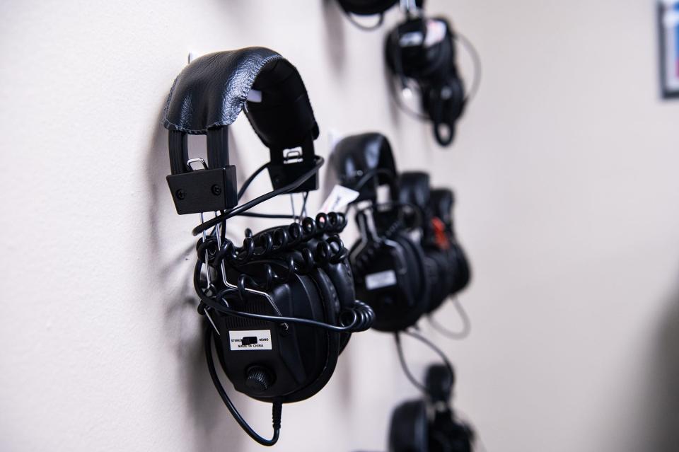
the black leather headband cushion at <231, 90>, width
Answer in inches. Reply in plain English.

The black leather headband cushion at <231, 90> measures 1.8 in across.

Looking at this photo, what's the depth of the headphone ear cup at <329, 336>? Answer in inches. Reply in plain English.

The camera is separated from the headphone ear cup at <329, 336> by 18.1 in.

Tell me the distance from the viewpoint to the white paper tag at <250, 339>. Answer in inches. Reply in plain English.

The white paper tag at <250, 339> is at a depth of 17.4 in.

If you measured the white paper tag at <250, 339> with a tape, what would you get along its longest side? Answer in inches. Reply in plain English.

At full length, the white paper tag at <250, 339> measures close to 1.0 in.

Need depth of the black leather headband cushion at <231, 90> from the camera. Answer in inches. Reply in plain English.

From the lens, the black leather headband cushion at <231, 90> is about 16.5 in away.

